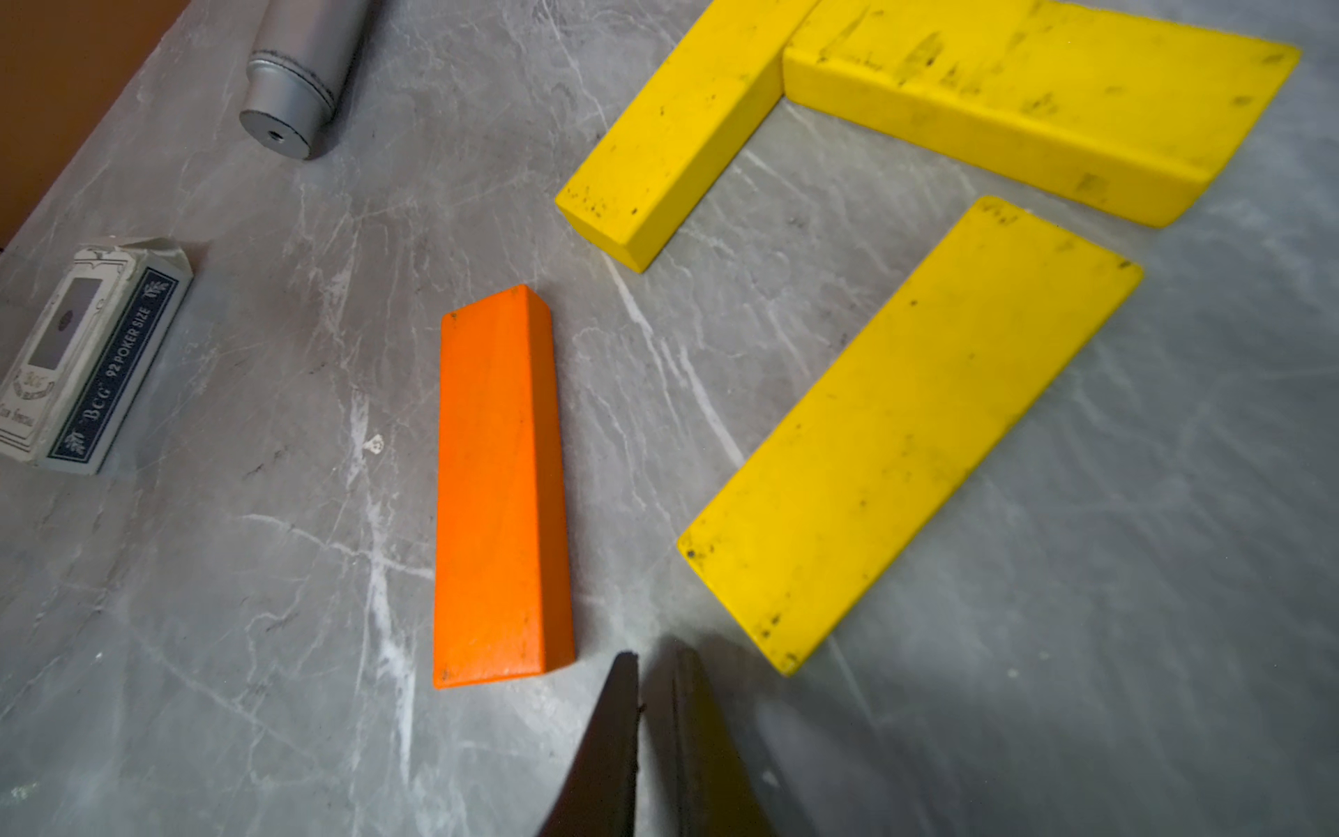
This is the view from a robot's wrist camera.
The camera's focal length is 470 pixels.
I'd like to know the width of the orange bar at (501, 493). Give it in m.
0.031
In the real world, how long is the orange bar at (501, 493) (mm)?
89
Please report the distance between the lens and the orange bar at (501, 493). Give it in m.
0.112
